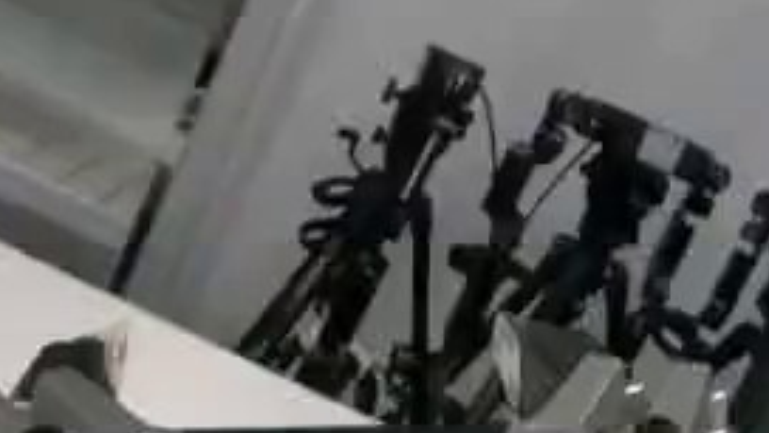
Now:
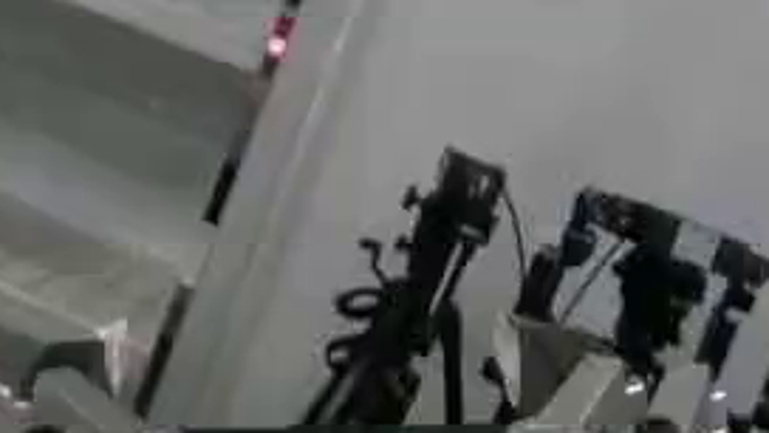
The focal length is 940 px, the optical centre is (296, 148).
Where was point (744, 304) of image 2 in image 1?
[703, 209]
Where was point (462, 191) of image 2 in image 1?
[440, 85]
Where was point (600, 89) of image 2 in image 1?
out of view
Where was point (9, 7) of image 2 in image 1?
out of view
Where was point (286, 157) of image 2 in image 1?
[271, 46]
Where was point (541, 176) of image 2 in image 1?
[519, 79]
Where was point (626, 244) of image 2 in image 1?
[594, 146]
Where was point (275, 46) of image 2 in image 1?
out of view
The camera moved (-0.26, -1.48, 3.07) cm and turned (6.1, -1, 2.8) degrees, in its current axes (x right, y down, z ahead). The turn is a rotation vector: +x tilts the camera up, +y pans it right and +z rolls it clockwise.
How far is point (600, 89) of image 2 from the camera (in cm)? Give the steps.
Same point in image 1: out of view, so can't triangulate
Depth ≈ 151.8 cm
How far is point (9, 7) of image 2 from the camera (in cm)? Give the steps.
Same point in image 1: out of view, so can't triangulate
Depth ≈ 142.0 cm
